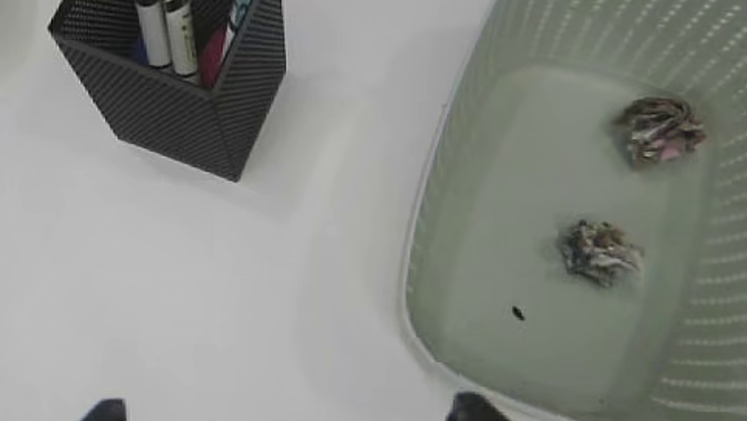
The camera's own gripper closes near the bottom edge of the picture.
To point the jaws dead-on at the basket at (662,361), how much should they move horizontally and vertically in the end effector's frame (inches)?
7 in to the right, 5 in down
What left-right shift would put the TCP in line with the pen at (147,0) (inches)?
2 in to the left
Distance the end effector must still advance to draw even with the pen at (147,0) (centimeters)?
Approx. 25 cm
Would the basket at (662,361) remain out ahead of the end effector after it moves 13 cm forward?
Yes
